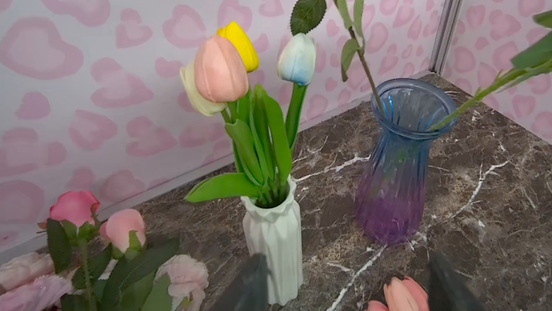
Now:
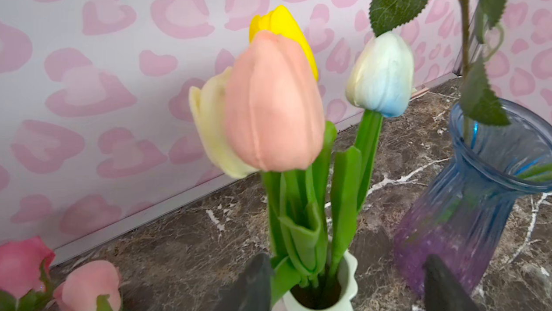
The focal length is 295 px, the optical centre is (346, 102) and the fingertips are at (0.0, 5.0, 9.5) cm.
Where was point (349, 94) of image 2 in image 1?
[277, 71]
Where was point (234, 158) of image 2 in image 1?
[201, 99]
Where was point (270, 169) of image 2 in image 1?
[217, 101]
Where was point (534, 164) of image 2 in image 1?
[433, 119]
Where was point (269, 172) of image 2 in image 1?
[222, 107]
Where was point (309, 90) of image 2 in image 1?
[232, 62]
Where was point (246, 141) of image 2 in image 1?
[202, 84]
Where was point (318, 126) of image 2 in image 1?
[239, 79]
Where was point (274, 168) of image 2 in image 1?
[218, 99]
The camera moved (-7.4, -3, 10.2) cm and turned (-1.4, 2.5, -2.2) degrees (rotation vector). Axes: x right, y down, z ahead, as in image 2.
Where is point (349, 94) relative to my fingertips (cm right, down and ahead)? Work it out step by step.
In image 1: (277, 71)
Lens distortion: small
Corrected for the turn = (277, 71) rotated by (1.4, -2.5, 2.2) degrees = (264, 60)
Parallax in x = 264 - 349 = -85 px
Pixels from centre = 264 - 346 = -82 px
Depth = (focal length · move right - pixels from centre · move ahead) / parallax = (295 · (-7.4) - (-82) · 10.2) / (-85) = (-2183 - (-836.4)) / (-85) = -1346.6 / (-85) = 15.8 cm
Right of the camera = (x - centre x) · depth / focal length = (349 - 346) · 15.8 / 295 = 0.2 cm
Down from the camera = (y - centre y) · depth / focal length = (94 - 102) · 15.8 / 295 = -0.4 cm
Offset = (right, down, depth) - fingertips = (0.2, -0.4, 15.8) - (0.0, 5.0, 9.5) = (0.2, -5.4, 6.3) cm
If I closed now, would that point be between the fingertips? no
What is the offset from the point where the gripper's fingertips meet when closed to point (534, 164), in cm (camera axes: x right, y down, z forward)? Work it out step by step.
In image 1: (433, 119)
Lens distortion: small
Corrected for the turn = (433, 119) rotated by (1.4, -2.5, 2.2) degrees = (419, 115)
Parallax in x = 419 - 534 = -115 px
Pixels from centre = 419 - 346 = 73 px
Depth = (focal length · move right - pixels from centre · move ahead) / parallax = (295 · (-7.4) - 73 · 10.2) / (-115) = (-2183 - 744.6) / (-115) = -2927.6 / (-115) = 25.5 cm
Right of the camera ≈ 16.3 cm
Down from the camera ≈ 5.0 cm
Offset = (right, down, depth) - fingertips = (16.3, 5.0, 25.5) - (0.0, 5.0, 9.5) = (16.3, 0.0, 16.0) cm
If I closed now, would that point be between the fingertips? no
